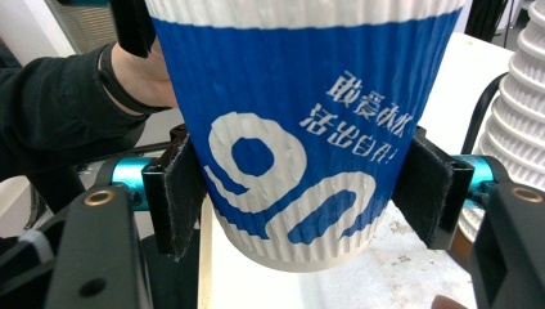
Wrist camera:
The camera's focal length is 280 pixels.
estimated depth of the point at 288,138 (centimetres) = 6.4
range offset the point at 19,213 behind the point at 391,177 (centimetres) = 107.5
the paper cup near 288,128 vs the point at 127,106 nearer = paper cup near 288,128
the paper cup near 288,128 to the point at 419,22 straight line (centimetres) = 3.2
